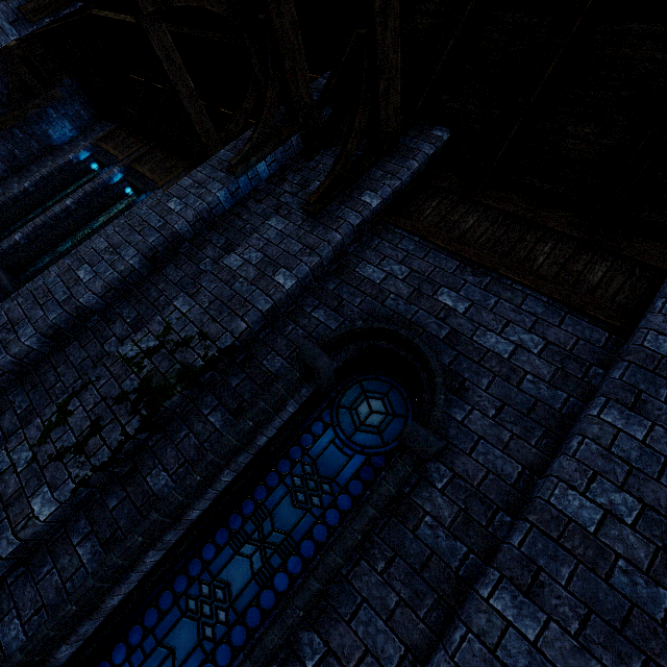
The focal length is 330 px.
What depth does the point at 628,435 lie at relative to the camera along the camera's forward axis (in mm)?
2352

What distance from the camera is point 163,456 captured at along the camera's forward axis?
10.5ft

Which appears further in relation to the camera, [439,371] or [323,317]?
[323,317]

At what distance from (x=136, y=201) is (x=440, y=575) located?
13.0 meters

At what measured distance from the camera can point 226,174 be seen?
4875 mm

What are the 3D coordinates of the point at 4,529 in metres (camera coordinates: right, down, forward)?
(-2.79, 1.67, 2.83)

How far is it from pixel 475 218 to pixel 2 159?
18.1 m

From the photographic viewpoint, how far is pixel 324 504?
124 inches

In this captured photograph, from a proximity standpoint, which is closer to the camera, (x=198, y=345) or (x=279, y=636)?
(x=279, y=636)

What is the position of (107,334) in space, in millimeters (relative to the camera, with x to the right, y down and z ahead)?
(-2793, 6, 4129)

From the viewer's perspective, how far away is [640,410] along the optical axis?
2.42m

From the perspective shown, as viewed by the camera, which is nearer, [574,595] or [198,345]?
[574,595]

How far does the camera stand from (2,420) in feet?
12.4

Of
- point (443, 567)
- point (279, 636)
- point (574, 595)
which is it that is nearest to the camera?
point (574, 595)

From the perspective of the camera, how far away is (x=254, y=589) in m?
2.92

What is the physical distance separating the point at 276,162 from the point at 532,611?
5716mm

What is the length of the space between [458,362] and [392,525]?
1.52 meters

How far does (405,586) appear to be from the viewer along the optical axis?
2387 mm

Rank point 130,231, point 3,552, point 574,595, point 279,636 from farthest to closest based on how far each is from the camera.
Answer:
point 130,231, point 3,552, point 279,636, point 574,595

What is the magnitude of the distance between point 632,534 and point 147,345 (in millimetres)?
4267

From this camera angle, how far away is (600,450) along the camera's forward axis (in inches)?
92.0

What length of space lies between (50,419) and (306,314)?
109 inches

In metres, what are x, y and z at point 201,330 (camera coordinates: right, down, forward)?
(-1.39, -0.03, 3.51)
